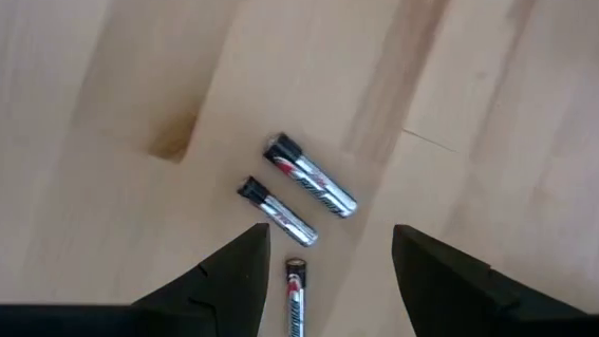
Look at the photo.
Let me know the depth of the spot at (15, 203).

Somewhere near 0.139 meters.

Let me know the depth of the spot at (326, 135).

Somewhere near 0.165 meters.

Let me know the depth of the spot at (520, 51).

Somewhere near 0.184 meters.

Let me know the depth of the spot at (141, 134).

Somewhere near 0.147 meters.

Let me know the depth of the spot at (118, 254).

Somewhere near 0.150 meters.

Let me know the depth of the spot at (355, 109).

Somewhere near 0.167 meters.

